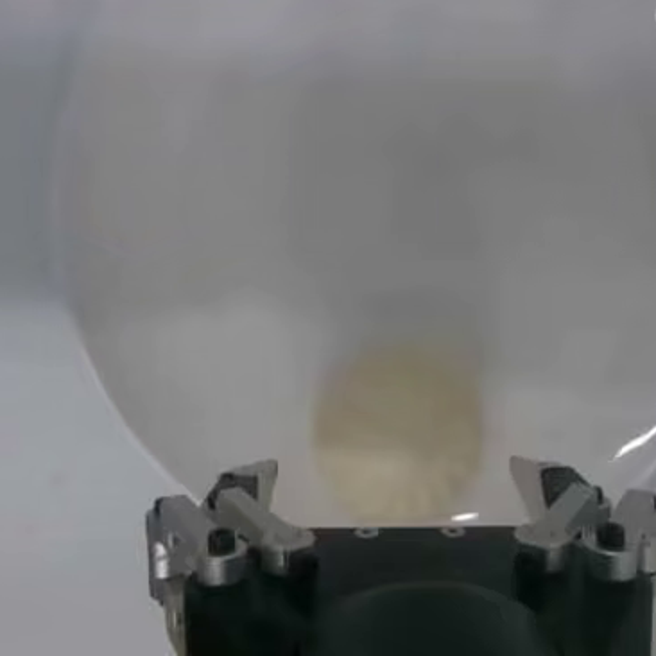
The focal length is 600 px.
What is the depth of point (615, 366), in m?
0.29
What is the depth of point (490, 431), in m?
0.28
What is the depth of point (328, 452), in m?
0.28
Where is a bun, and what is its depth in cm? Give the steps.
Position in the image: (400, 425)
Edge pixels: (314, 431), (483, 431)
Span in the image = 483 − 314 = 169 px
Physical span ≈ 8.0 cm
Distance from the camera = focal length × physical span ÷ span in the image = 600 × 8.0 ÷ 169 = 28.4 cm
